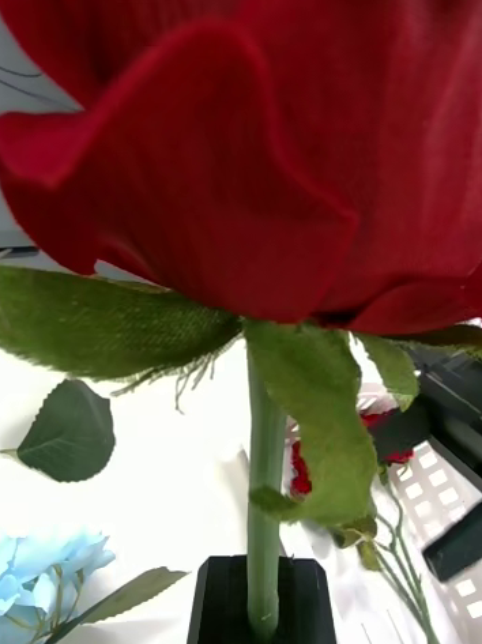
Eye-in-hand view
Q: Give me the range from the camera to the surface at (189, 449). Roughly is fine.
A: About 56 centimetres from the camera.
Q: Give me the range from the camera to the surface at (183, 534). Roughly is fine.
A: About 50 centimetres from the camera.
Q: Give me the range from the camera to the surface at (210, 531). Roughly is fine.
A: About 52 centimetres from the camera.
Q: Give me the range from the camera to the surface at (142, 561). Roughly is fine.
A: About 46 centimetres from the camera.
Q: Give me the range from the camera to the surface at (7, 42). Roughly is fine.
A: About 232 centimetres from the camera.
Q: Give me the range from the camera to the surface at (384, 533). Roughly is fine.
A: About 66 centimetres from the camera.
